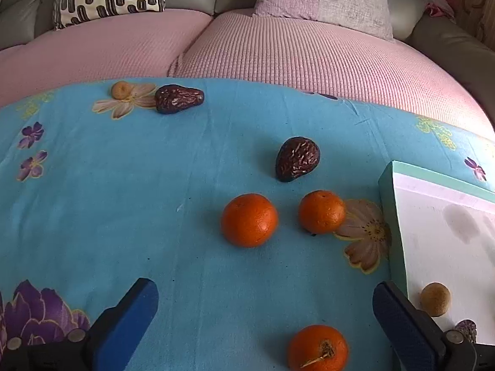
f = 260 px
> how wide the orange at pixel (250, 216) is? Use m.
0.039 meters
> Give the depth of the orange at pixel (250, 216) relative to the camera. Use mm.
169 millimeters
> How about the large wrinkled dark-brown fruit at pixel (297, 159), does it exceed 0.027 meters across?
Yes
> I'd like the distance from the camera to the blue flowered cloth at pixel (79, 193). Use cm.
18.6 centimeters
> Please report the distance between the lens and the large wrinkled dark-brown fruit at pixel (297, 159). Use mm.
214 millimeters
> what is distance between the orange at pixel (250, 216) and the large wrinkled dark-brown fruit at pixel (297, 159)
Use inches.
2.9 inches
